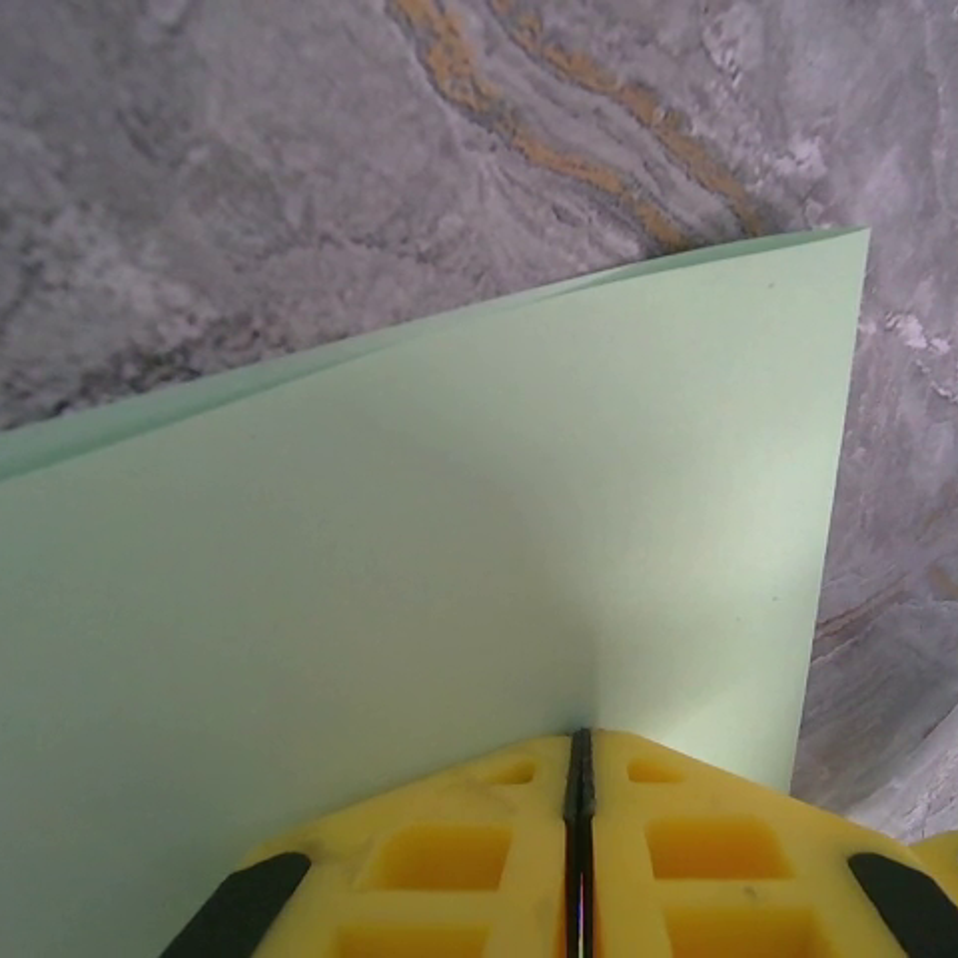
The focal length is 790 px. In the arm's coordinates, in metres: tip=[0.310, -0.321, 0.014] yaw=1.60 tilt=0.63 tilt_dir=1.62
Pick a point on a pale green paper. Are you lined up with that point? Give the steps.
Pale green paper: pixel (527, 519)
Going straight down, the gripper lands at: (572, 769)
Gap right in the image ≈ -0.007 m
Gap up in the image ≈ 0.036 m
Image right, in the arm's axes = (cos(yaw), sin(yaw)) = (cos(1.60), sin(1.60)) = (-0.029, 1.000)
Image up, in the arm's axes = (-sin(yaw), cos(yaw)) = (-1.000, -0.029)
Move = gap right * image right + gap up * image up = -0.007 * (-0.029, 1.000) + 0.036 * (-1.000, -0.029) = (-0.036, -0.008) m
Goal = tip + move = (0.310, -0.321) + (-0.036, -0.008) = (0.274, -0.329) m
Length of the move = sqrt((-0.036)^2 + (-0.008)^2) = 0.037 m
Lined up (within 0.02 m)? 0.037 >= 0.02, so no
